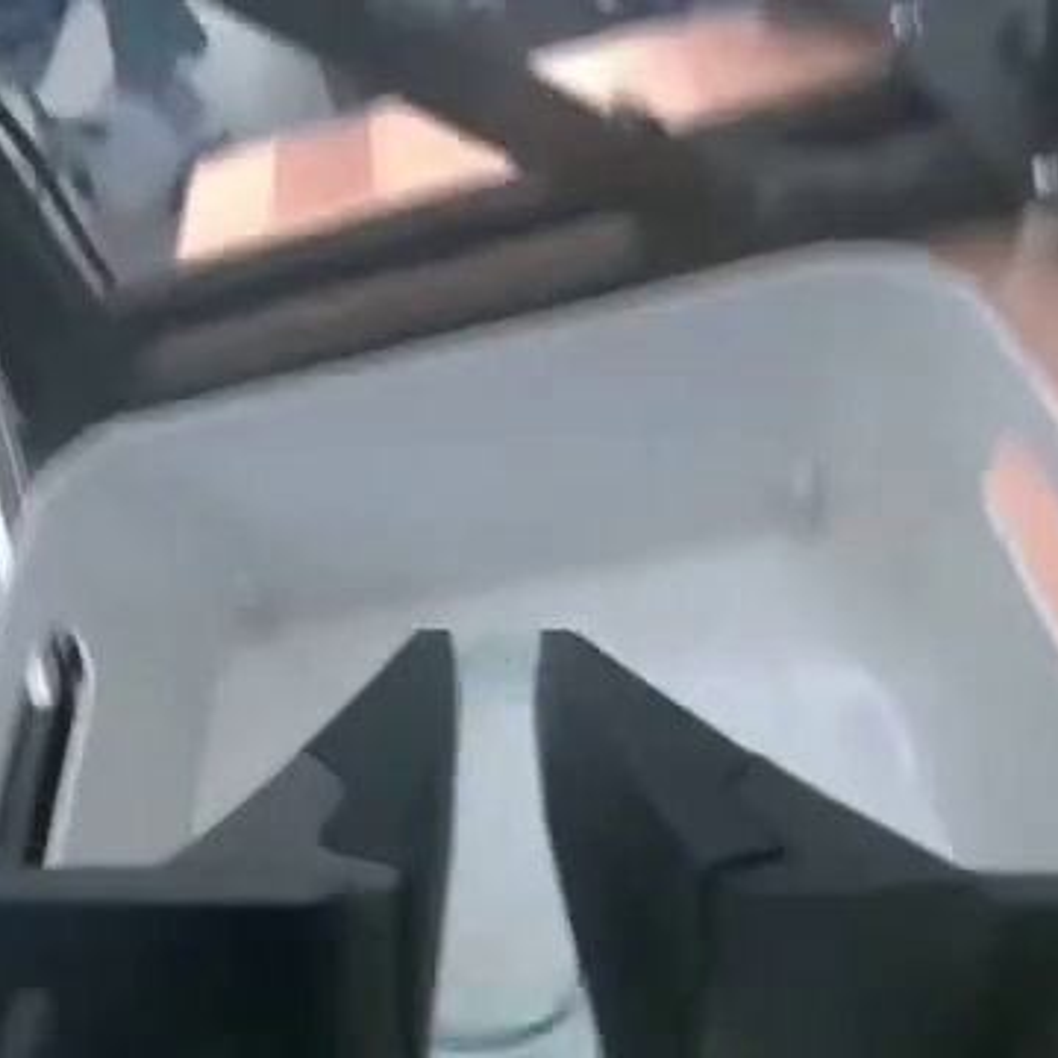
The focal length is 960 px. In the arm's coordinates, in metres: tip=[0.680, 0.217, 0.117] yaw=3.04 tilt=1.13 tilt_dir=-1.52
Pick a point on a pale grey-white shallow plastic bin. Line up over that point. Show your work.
Pale grey-white shallow plastic bin: pixel (662, 468)
Spot straight below the gripper: (640, 992)
Error right in the image ≈ 0.029 m
Error up in the image ≈ 0.104 m
Image right, in the arm's axes = (cos(yaw), sin(yaw)) = (cos(3.04), sin(3.04)) = (-0.995, 0.101)
Image up, in the arm's axes = (-sin(yaw), cos(yaw)) = (-0.101, -0.995)
Move = error right * image right + error up * image up = 0.029 * (-0.995, 0.101) + 0.104 * (-0.101, -0.995) = (-0.039, -0.101) m
Target = tip + move = (0.680, 0.217) + (-0.039, -0.101) = (0.641, 0.116) m
Length of the move = sqrt((-0.039)^2 + (-0.101)^2) = 0.108 m
Lined up to begin with (within 0.02 m)? 0.108 >= 0.02, so no
